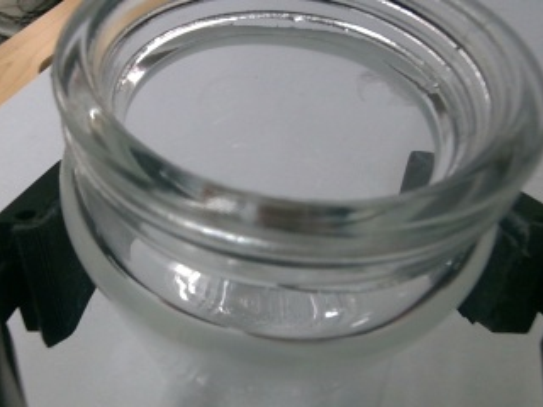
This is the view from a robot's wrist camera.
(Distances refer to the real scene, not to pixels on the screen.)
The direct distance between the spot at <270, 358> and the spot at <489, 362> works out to 15 cm.
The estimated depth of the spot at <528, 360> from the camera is 17 cm.
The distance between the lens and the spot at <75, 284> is 8 cm.
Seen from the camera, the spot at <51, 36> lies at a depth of 34 cm.
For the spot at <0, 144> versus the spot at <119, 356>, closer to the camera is the spot at <119, 356>.
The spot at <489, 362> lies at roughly 17 cm from the camera.
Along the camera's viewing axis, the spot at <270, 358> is 7 cm out.
